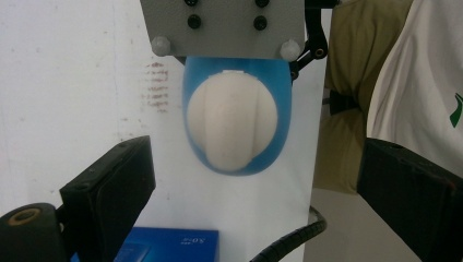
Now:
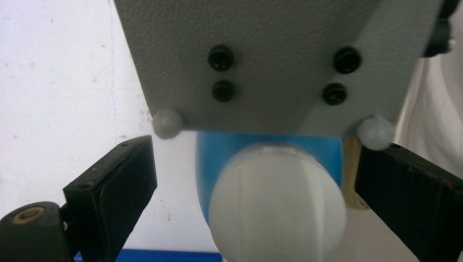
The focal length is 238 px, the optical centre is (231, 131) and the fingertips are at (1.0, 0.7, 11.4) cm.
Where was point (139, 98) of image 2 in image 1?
[139, 83]
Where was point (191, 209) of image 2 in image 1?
[189, 188]
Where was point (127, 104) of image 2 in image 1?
[128, 88]
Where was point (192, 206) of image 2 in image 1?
[190, 186]
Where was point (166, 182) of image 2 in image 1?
[165, 164]
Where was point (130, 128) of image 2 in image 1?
[131, 111]
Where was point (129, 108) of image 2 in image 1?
[130, 92]
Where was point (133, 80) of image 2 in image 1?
[134, 65]
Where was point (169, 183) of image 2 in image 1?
[168, 165]
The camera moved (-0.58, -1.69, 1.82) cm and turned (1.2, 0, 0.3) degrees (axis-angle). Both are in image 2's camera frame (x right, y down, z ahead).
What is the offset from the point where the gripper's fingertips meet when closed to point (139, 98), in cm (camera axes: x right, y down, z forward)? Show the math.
Match in image 1: (139, 83)
Lens distortion: small
With the camera's turn undone = (139, 83) rotated by (-1.2, 0, -0.3) degrees = (139, 89)
Disparity in y = 89 - 98 = -9 px, too small to triangulate
Depth ≈ 32.7 cm
Right of the camera ≈ -12.8 cm
Down from the camera ≈ -4.5 cm
From the fingertips = (right, down, depth) - fingertips = (-12.8, -4.5, 32.7) - (1.0, 0.7, 11.4) = (-13.8, -5.2, 21.3) cm
Between the fingers? no
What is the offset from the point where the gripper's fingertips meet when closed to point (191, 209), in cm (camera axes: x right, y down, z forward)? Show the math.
Match in image 1: (189, 188)
Lens distortion: small
With the camera's turn undone = (189, 188) rotated by (-1.2, 0, -0.3) degrees = (189, 194)
Disparity in y = 194 - 209 = -15 px
Pixels from centre = 194 - 131 = 63 px
Depth = (focal length * move down - pixels from centre * move ahead) / disparity = (238 * (-1.69) - 63 * 1.82) / (-15) = (-402.22 - 114.66) / (-15) = -516.88 / (-15) = 34.5 cm
Right of the camera = (x - centre x) * depth / focal length = (191 - 231) * 34.5 / 238 = -5.8 cm
Down from the camera = (y - centre y) * depth / focal length = (209 - 131) * 34.5 / 238 = 11.3 cm
From the fingertips = (right, down, depth) - fingertips = (-5.8, 11.3, 34.5) - (1.0, 0.7, 11.4) = (-6.8, 10.6, 23.1) cm
Between the fingers? no
